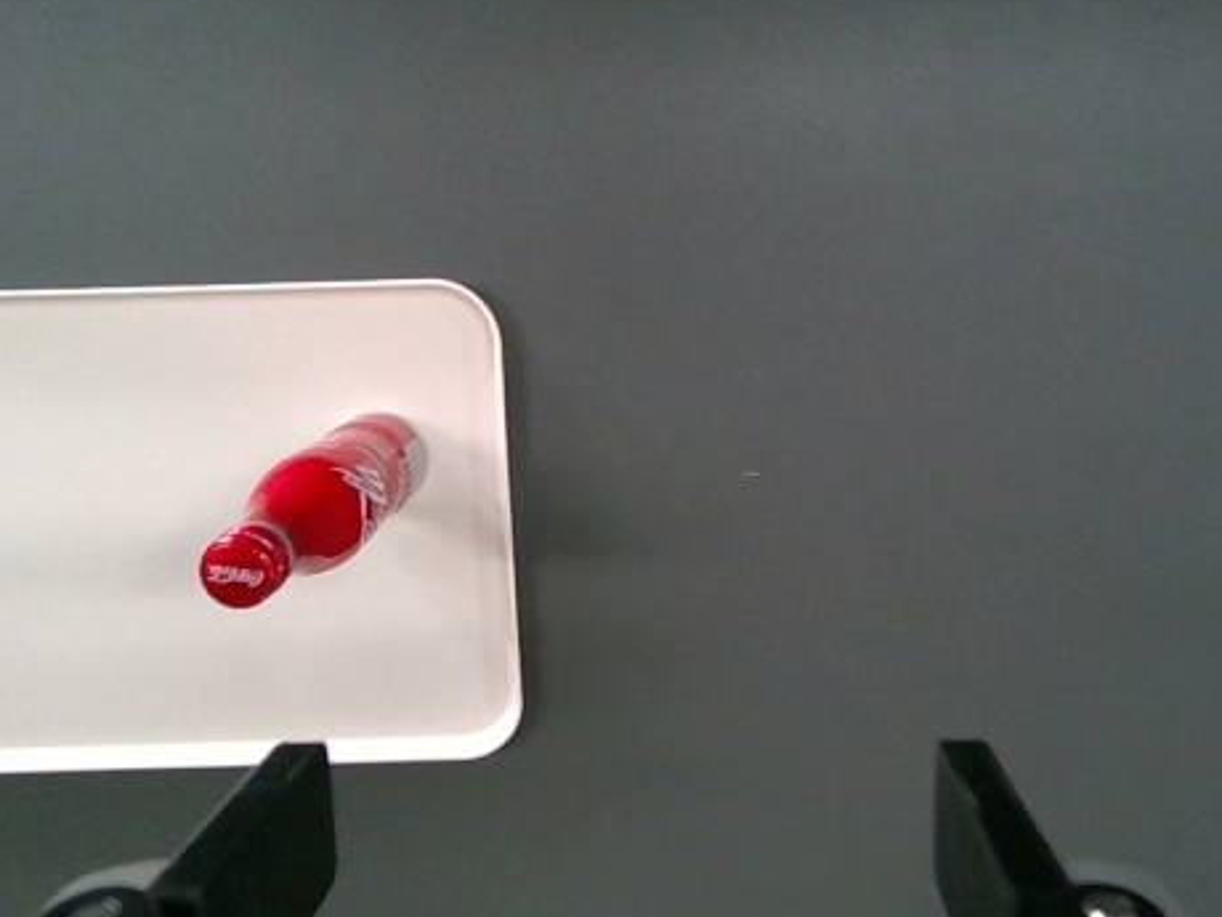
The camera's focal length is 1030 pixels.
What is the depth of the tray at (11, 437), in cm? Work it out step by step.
True size ≈ 26.9 cm
Edges: (163, 289), (175, 767)
Size in pixels = √((175 − 163)² + (767 − 289)²) = 478 px
Depth = focal length × true size / size in pixels = 1030 × 26.9 / 478 = 58.0 cm
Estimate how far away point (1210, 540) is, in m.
0.577
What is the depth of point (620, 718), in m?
0.580
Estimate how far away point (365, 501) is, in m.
0.446
